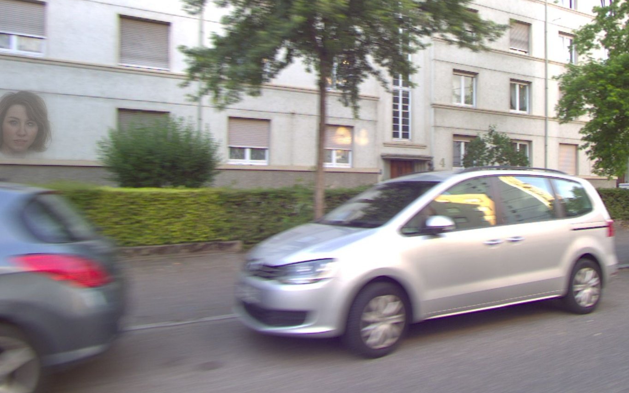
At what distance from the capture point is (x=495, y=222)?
4782 mm

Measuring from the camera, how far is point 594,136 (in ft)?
53.5

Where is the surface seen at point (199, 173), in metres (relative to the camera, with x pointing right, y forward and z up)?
(-2.95, 12.22, 0.59)

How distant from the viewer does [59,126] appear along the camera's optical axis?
15.0 metres

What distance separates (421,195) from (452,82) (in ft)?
62.0

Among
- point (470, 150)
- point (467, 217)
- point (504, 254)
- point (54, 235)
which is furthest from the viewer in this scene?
point (470, 150)

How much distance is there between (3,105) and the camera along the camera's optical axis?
14.7 m

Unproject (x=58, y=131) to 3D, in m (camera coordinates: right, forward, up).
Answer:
(-7.86, 15.03, 1.97)

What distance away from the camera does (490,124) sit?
71.1ft

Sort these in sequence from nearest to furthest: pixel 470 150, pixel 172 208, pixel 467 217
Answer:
pixel 467 217, pixel 172 208, pixel 470 150

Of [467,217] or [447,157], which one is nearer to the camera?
[467,217]

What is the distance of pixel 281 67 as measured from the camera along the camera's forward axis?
9.43 metres

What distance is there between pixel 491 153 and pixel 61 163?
50.9 ft

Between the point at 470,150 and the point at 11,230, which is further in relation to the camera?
the point at 470,150

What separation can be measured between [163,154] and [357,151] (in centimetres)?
913

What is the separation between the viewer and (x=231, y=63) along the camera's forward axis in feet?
28.6

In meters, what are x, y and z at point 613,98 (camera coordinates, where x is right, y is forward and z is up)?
(9.80, 13.83, 3.08)

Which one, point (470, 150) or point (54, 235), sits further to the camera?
point (470, 150)

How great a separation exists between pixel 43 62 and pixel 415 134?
14073 mm

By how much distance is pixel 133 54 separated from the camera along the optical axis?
15.9m

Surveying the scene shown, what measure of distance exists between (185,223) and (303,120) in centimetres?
944

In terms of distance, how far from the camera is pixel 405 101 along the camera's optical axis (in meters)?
20.3

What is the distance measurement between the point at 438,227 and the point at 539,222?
5.08 ft
